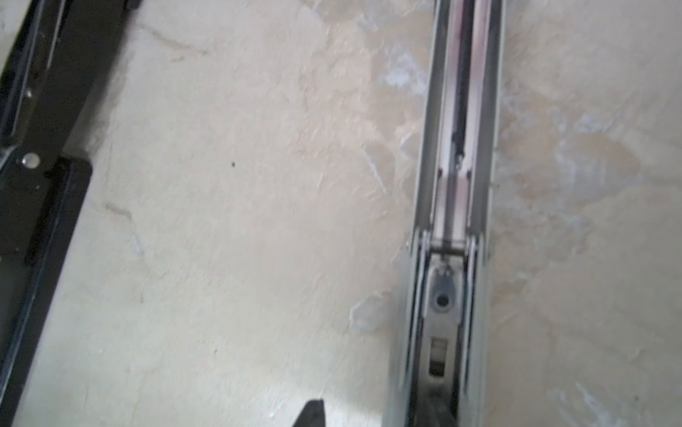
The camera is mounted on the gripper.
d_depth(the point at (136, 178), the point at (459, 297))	7.3 cm
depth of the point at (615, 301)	10.5 cm
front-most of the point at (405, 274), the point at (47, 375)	The point at (405, 274)
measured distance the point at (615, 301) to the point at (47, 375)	24.3 cm
